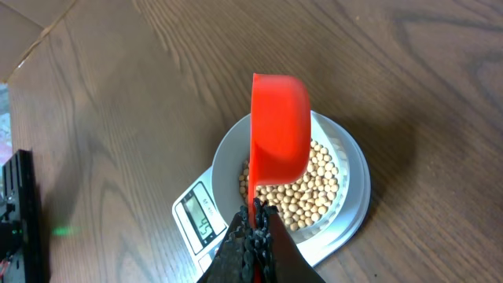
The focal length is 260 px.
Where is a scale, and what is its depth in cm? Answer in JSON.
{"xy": [201, 224], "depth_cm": 29.8}
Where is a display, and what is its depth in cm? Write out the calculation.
Location: (194, 211)
Edges: (190, 199), (207, 235)
Size in pixels = sqrt((207 - 190)^2 + (235 - 199)^2) = 40 px
Real size ≈ 4.8 cm
Distance = focal length * real size / size in pixels = 260 * 4.8 / 40 = 31.2 cm
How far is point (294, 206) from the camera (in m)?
0.225
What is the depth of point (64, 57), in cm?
62.1
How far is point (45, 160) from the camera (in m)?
0.517
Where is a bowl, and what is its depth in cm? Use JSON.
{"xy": [233, 152], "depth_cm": 24.6}
